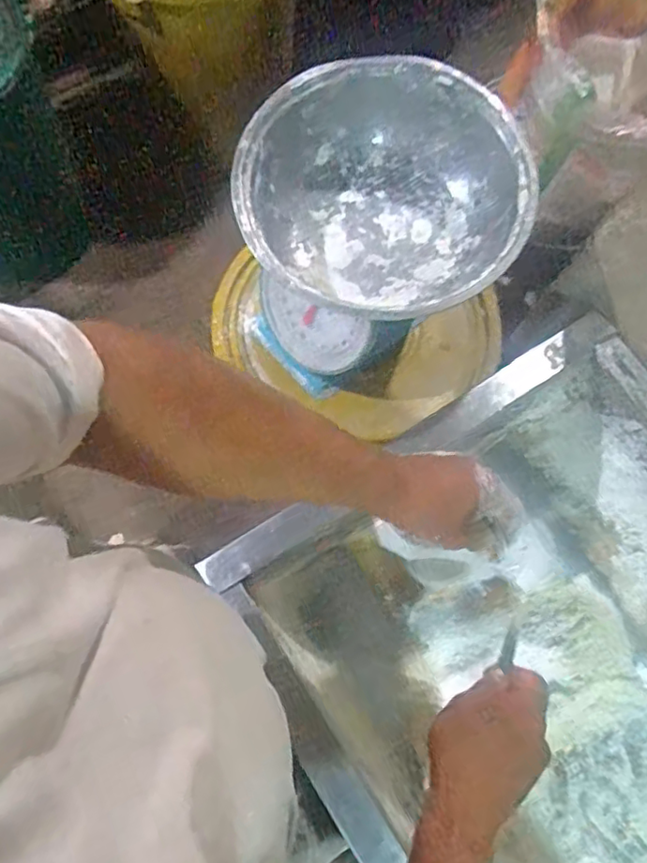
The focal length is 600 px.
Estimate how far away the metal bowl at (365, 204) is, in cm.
64.7
